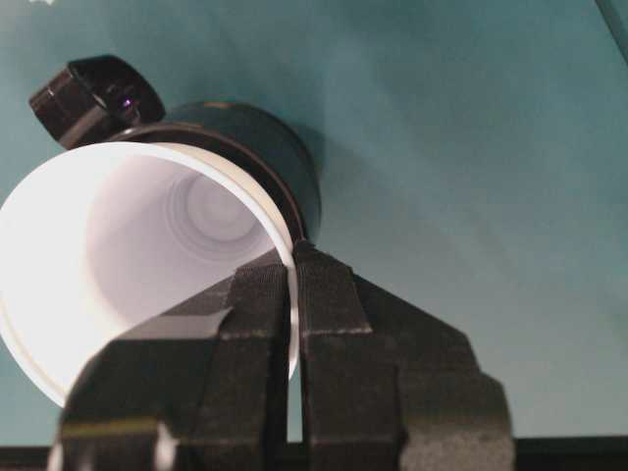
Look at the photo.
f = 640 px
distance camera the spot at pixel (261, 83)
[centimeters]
22.8 centimeters
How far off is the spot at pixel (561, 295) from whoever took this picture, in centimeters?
24.7 centimeters
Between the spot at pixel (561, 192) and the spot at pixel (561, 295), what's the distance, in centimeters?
4.2 centimeters
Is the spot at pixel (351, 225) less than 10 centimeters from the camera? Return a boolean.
False
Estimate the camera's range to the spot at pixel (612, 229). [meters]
0.236 meters
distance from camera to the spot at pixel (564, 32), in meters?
0.213 meters
